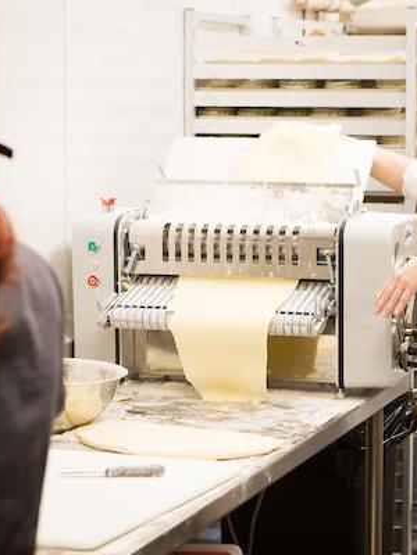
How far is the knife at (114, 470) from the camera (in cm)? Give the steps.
Opposite edges: (51, 472), (164, 472)
Real size across the line of sight ≈ 18.8 cm
Apparent size = 164 - 51 = 113 px
Focal length ≈ 1300 px
Distance = focal length · real size / apparent size = 1300 · 18.8 / 113 = 216.3 cm
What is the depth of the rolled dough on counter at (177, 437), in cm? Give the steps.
Opposite edges: (73, 431), (275, 450)
Real size across the line of sight ≈ 37.5 cm
Apparent size = √((275 - 73)² + (450 - 431)²) = 203 px
Distance = focal length · real size / apparent size = 1300 · 37.5 / 203 = 240.1 cm
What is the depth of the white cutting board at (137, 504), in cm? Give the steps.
Opposite edges: (48, 456), (240, 471)
Real size across the line of sight ≈ 30.3 cm
Apparent size = √((240 - 48)² + (471 - 456)²) = 193 px
Distance = focal length · real size / apparent size = 1300 · 30.3 / 193 = 204.1 cm
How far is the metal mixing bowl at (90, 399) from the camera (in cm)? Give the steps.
Opposite edges: (63, 373), (128, 373)
Real size across the line of sight ≈ 12.4 cm
Apparent size = 128 - 63 = 65 px
Distance = focal length · real size / apparent size = 1300 · 12.4 / 65 = 248.0 cm
